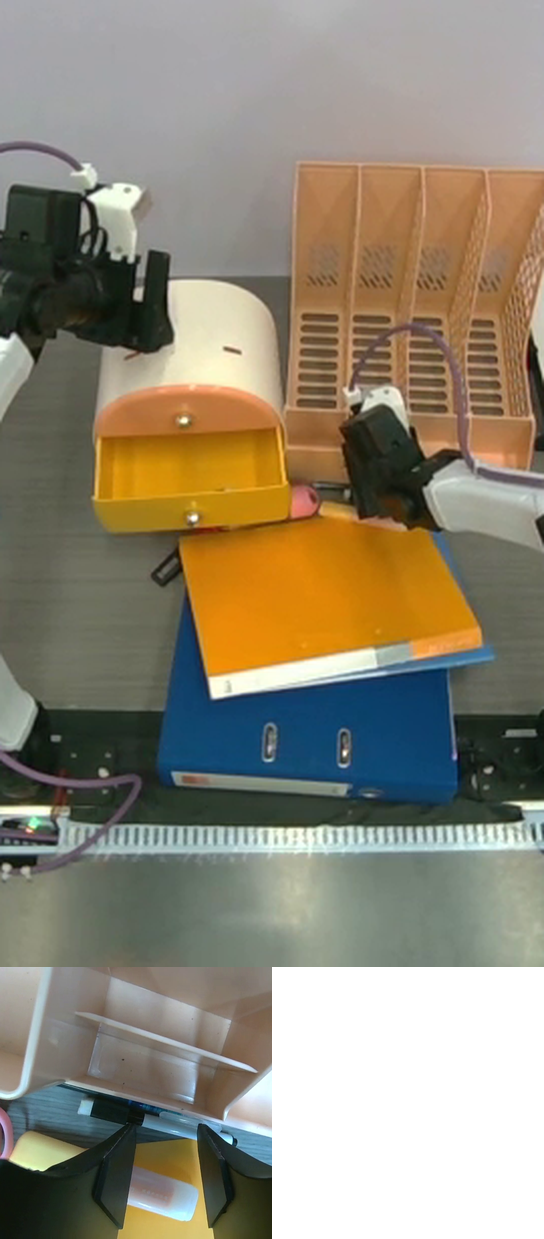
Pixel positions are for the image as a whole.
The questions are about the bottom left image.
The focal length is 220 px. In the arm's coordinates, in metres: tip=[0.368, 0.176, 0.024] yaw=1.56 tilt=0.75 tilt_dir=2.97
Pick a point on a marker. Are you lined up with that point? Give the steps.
Marker: pixel (128, 1115)
Where the gripper would land if it went straight down: (164, 1128)
Offset right in the image: about -0.023 m
Offset up in the image: about 0.010 m
Image right, in the arm's axes = (cos(yaw), sin(yaw)) = (cos(1.56), sin(1.56)) = (0.011, 1.000)
Image up, in the arm's axes = (-sin(yaw), cos(yaw)) = (-1.000, 0.011)
Move = offset right * image right + offset up * image up = -0.023 * (0.011, 1.000) + 0.010 * (-1.000, 0.011) = (-0.010, -0.023) m
Target = tip + move = (0.368, 0.176) + (-0.010, -0.023) = (0.358, 0.153) m
Distance to move = sqrt((-0.010)^2 + (-0.023)^2) = 0.025 m
Lined up (within 0.02 m)? 0.025 >= 0.02, so no
